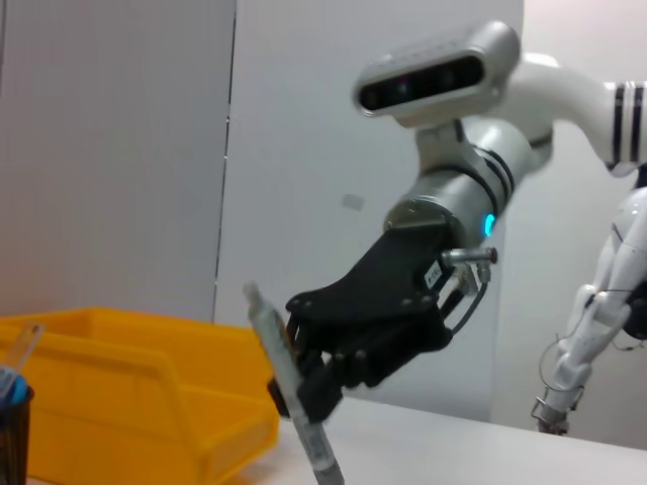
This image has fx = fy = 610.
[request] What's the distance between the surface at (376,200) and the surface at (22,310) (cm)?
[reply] 46.3 cm
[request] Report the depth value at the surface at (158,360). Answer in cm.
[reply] 43.7 cm
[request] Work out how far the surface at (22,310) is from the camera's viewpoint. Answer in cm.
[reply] 57.5 cm
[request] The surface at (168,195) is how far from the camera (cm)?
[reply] 78.0 cm
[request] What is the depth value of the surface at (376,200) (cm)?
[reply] 84.7 cm
